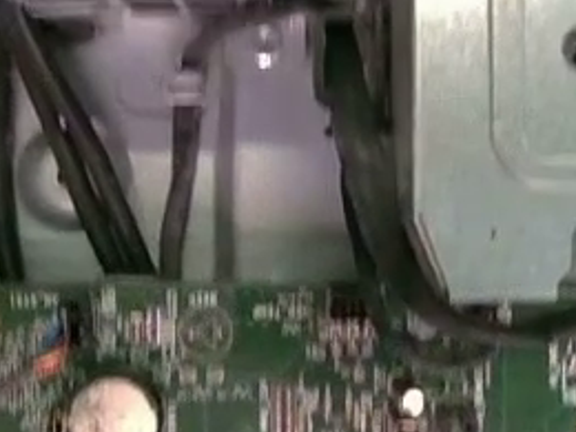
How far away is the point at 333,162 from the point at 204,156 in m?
0.03

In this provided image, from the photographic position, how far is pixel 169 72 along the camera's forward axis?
0.22m

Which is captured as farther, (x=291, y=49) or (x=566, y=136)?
(x=291, y=49)

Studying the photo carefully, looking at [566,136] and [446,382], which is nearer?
[566,136]

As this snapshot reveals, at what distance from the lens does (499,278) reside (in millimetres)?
124

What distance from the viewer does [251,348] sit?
207mm

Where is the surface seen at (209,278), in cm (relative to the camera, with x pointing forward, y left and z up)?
(21.9, 1.9, -1.5)

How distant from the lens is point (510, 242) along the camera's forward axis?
0.405 feet

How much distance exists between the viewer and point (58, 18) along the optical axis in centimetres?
20.7

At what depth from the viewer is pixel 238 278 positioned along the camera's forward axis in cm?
21.9

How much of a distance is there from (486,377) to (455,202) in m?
0.10

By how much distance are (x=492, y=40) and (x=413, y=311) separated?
48 mm

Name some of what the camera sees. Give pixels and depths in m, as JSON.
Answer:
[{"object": "bare metal bracket", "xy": [574, 83], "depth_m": 0.122}, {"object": "coin cell battery", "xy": [114, 419], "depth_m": 0.200}]

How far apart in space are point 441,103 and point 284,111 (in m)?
0.10

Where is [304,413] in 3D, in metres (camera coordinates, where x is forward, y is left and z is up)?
(0.208, -0.004, -0.045)

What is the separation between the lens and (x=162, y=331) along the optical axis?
0.675 ft

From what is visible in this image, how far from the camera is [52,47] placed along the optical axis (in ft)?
0.69
